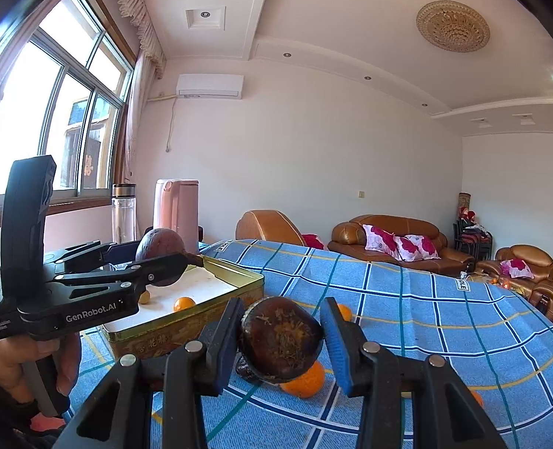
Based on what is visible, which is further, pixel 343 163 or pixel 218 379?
pixel 343 163

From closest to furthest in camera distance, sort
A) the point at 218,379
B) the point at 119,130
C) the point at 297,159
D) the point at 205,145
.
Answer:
the point at 218,379 < the point at 119,130 < the point at 205,145 < the point at 297,159

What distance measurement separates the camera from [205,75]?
217.8cm

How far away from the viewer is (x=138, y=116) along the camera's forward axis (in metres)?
1.891

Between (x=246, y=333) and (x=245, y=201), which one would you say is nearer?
(x=246, y=333)

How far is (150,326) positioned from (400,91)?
385.7 cm

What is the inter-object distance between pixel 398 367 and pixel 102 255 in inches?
8.92

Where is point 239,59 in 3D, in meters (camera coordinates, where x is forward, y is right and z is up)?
(2.315, -0.475, 2.128)

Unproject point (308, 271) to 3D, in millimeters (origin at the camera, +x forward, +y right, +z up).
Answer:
(493, 71, -104)

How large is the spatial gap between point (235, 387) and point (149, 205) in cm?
269.6

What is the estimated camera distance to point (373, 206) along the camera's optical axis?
2.976m

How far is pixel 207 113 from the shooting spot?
2.402m

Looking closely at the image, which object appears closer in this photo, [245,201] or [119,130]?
[119,130]

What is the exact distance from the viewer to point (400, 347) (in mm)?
252

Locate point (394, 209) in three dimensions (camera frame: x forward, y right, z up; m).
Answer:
(3.045, 1.735, 0.253)

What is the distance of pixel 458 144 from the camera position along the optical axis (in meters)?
3.252

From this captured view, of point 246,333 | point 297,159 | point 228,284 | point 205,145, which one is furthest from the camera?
point 297,159

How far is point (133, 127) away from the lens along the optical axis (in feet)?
6.149

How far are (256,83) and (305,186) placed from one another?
148.4 cm

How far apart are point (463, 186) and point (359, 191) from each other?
2.623m

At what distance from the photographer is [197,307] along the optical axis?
0.864 feet

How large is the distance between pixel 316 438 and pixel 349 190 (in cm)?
297.9

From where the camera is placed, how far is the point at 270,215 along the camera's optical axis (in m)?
1.653
